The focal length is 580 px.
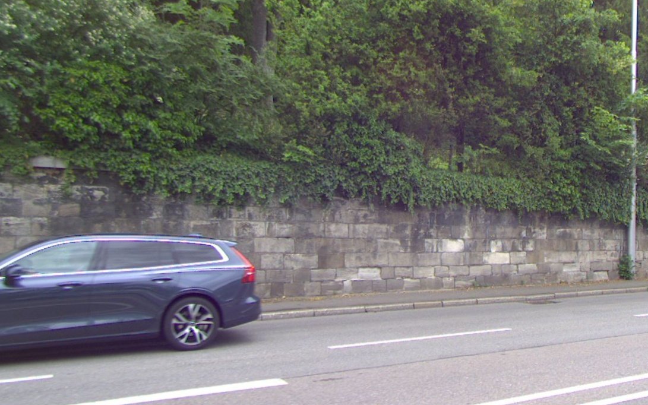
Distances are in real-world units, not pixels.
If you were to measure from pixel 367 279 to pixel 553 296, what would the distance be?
4.29 m

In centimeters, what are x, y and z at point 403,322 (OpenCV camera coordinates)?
(125, 182, 905)

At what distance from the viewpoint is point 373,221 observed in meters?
13.1

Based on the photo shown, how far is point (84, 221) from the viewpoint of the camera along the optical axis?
10.8m

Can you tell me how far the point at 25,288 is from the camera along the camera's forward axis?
22.7 feet

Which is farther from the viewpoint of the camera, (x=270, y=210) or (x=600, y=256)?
(x=600, y=256)

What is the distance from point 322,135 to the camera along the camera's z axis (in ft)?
40.6

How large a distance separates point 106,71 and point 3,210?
108 inches

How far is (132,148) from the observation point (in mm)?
10953

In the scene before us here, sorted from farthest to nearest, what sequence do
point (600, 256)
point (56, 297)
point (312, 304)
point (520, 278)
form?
point (600, 256) → point (520, 278) → point (312, 304) → point (56, 297)

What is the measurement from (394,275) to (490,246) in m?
2.96

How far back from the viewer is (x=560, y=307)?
10571 millimetres

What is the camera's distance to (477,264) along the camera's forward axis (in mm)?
14255

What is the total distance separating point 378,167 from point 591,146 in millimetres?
6851

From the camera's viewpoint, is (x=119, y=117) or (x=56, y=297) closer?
(x=56, y=297)

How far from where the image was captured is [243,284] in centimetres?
798

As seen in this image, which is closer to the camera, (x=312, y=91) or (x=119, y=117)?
(x=119, y=117)

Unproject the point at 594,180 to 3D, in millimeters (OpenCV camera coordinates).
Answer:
(7718, -624, 15845)

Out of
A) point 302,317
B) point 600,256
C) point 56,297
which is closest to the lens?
point 56,297

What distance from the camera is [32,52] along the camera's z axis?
10.3 meters

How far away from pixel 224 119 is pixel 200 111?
1.56 feet

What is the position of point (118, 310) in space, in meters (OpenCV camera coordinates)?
(-2.38, 1.23, 7.24)

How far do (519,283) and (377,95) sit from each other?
561 centimetres
